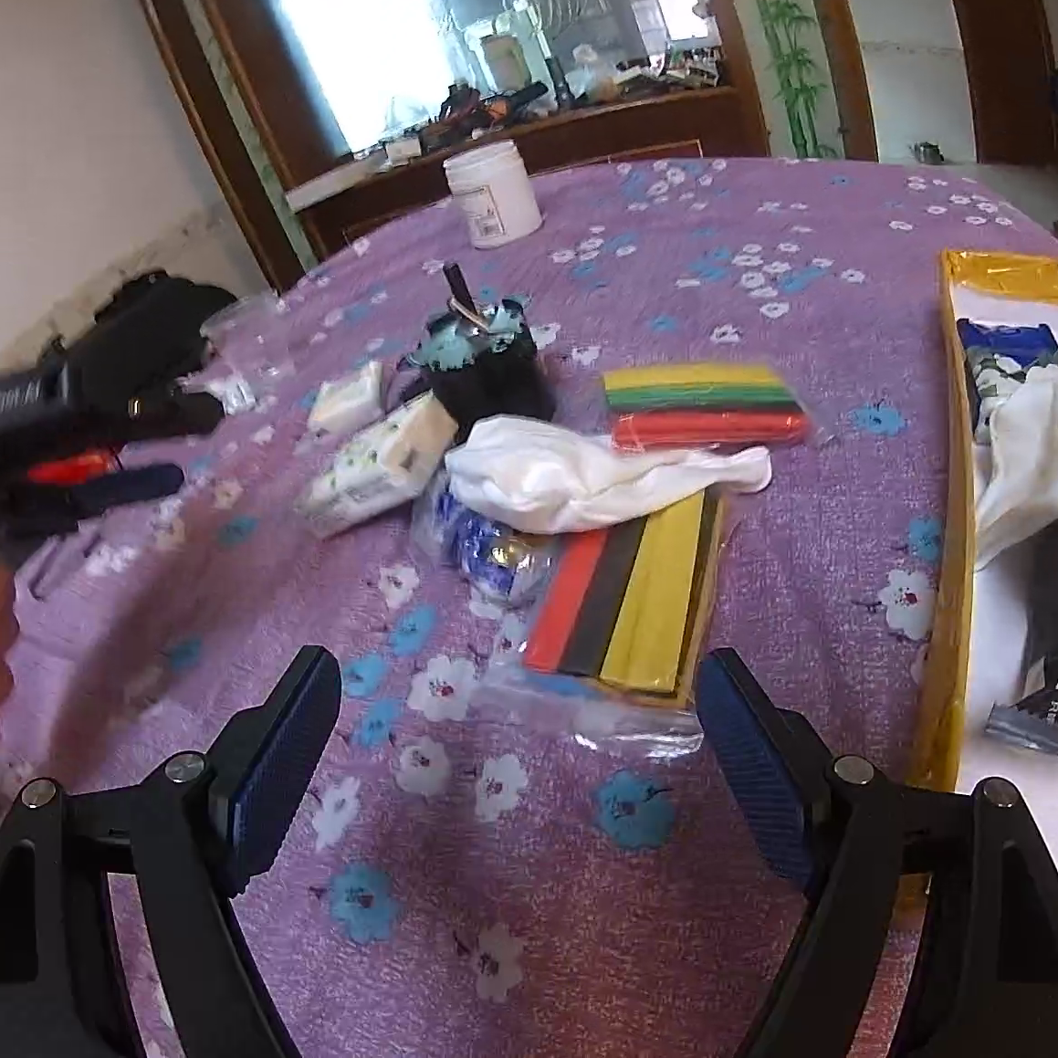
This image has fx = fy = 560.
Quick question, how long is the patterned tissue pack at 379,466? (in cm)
Approx. 8.0 centimetres
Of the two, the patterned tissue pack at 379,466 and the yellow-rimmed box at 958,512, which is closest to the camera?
The yellow-rimmed box
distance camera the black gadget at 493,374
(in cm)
Approx. 25.3 centimetres
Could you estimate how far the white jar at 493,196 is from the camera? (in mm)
Approx. 536 millimetres
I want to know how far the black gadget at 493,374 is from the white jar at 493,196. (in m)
Approx. 0.390 metres
